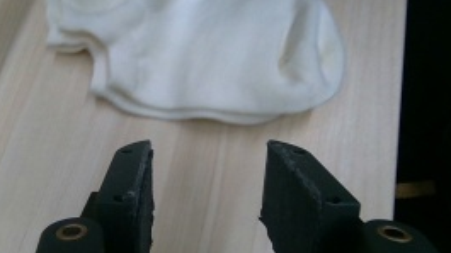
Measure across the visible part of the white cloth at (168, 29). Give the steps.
Actual size ≈ 16.1 cm
Opposite edges: (48, 21), (340, 42)
Size in the image = sqrt((340 - 48)^2 + (42 - 21)^2) = 293 px
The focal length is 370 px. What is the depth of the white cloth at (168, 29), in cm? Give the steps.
Distance from the camera = focal length * actual size / size in the image = 370 * 16.1 / 293 = 20.3 cm
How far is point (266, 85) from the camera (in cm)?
19.0
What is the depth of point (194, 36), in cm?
20.1
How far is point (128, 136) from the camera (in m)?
0.185
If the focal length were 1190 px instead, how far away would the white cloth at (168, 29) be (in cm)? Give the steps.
Distance from the camera = focal length * actual size / size in the image = 1190 * 16.1 / 293 = 65.4 cm
